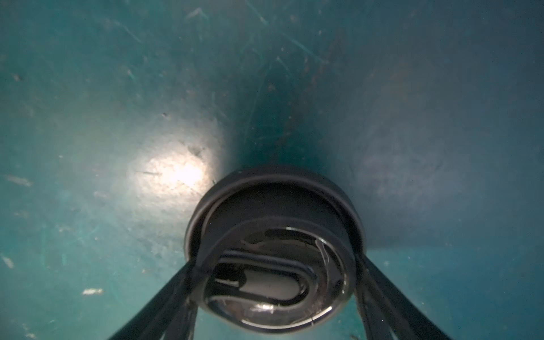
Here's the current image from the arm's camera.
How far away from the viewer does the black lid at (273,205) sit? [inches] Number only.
3.0

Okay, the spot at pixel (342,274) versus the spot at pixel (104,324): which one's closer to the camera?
spot at pixel (342,274)

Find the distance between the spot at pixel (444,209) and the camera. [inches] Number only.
3.7

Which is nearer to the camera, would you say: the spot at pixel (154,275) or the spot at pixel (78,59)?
spot at pixel (78,59)

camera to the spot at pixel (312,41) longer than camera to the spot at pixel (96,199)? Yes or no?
No.

